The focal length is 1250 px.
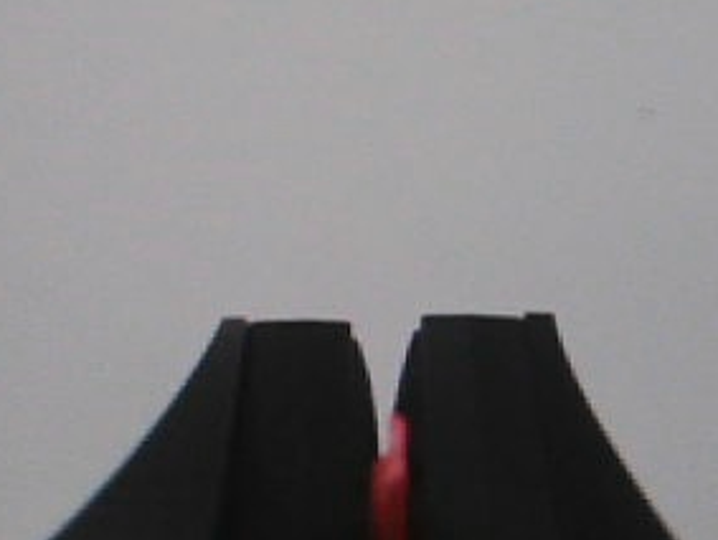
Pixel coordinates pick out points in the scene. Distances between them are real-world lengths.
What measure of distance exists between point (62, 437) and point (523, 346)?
691mm

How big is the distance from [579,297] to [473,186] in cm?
10.9

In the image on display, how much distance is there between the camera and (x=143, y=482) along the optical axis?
90 mm

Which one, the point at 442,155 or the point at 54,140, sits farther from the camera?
the point at 442,155

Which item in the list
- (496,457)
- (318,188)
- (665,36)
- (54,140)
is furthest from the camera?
(665,36)

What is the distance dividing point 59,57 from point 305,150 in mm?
162

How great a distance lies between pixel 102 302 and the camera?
0.765 m

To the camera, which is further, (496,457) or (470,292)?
(470,292)

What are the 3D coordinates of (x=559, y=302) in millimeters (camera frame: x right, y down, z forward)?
(133, 21, 839)

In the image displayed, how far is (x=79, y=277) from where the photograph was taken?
0.760 meters

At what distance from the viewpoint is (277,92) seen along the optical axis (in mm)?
783

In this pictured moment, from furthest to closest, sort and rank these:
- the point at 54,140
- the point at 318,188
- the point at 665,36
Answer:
1. the point at 665,36
2. the point at 318,188
3. the point at 54,140

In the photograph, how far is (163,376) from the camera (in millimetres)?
770

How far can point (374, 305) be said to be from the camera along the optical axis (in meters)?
0.815

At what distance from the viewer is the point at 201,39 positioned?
76.6 centimetres

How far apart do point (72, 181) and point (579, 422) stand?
2.240ft

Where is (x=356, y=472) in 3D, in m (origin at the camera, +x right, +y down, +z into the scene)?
(0.000, 0.015, 0.097)

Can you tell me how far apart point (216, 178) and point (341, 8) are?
134 mm

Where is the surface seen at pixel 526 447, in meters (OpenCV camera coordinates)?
(0.012, 0.013, 0.095)

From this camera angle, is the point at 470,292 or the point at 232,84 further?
the point at 470,292

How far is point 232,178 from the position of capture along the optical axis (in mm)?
781

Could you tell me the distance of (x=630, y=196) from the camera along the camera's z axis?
33.97 inches

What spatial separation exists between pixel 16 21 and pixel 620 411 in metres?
0.469
